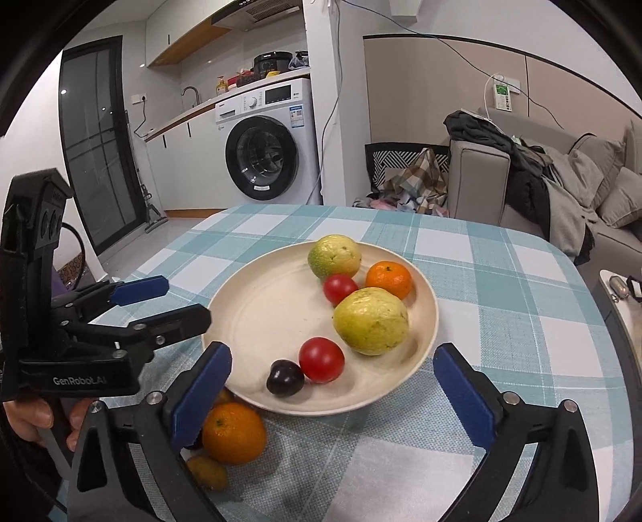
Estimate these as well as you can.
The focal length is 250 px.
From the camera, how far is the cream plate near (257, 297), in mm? ~243 millimeters.
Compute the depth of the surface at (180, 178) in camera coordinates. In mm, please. ~1610 millimeters.
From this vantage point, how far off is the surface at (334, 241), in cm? ~22.8 centimeters.
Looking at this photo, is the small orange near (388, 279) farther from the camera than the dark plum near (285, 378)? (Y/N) Y.
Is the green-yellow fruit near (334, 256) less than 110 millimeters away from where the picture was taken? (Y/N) N.
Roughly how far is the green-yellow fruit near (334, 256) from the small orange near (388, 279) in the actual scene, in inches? ~2.1 inches.
